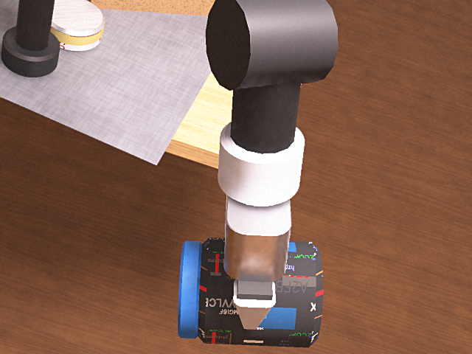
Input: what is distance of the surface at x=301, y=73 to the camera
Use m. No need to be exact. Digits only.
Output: 0.49
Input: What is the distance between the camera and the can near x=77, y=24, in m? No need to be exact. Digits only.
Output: 1.11
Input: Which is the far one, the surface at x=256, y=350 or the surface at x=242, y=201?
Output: surface at x=256, y=350
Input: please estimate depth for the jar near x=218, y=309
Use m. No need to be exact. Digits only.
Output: 0.59
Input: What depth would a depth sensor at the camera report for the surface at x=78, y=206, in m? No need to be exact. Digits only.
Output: 1.79
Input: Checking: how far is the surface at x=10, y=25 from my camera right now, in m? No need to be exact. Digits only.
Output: 1.12
